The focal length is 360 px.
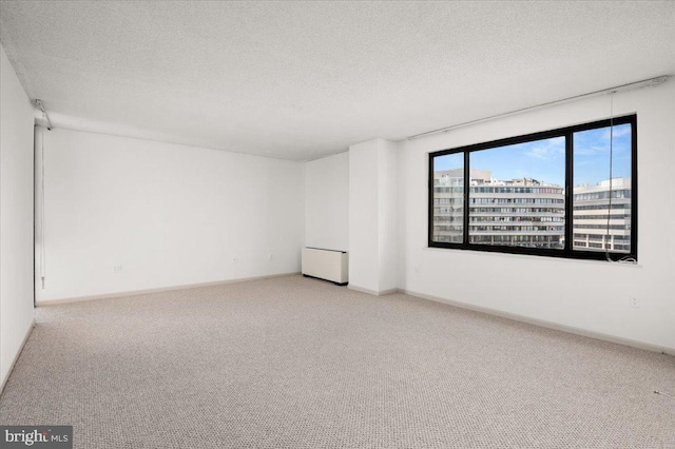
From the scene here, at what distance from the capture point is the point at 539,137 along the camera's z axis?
4480 millimetres

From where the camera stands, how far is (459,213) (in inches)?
218

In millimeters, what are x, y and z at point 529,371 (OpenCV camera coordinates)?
(1618, 1237, 3033)

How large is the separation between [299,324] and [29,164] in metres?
3.49

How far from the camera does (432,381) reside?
286 centimetres

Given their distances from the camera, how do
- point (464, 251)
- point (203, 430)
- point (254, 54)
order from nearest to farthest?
1. point (203, 430)
2. point (254, 54)
3. point (464, 251)

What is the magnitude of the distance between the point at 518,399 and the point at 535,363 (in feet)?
2.70

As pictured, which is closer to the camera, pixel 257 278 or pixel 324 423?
pixel 324 423

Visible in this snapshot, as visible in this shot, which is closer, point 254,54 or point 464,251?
point 254,54

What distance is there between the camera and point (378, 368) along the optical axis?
3104mm

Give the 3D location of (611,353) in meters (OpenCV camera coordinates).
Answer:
(2.61, 1.23, 3.44)

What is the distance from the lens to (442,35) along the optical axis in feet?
8.62

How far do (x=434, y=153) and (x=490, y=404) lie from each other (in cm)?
414

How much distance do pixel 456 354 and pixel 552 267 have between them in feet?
5.87

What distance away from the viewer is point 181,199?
6.55 m

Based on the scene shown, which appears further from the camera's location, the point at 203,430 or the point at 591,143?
the point at 591,143

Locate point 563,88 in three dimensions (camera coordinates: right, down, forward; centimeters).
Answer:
(228, -138, 364)

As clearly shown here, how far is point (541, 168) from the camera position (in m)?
4.60

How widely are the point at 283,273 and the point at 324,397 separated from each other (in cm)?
557

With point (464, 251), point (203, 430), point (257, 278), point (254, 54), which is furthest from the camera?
point (257, 278)

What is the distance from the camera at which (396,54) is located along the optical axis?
2922mm

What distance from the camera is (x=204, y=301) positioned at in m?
5.55

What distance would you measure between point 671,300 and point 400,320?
8.77ft
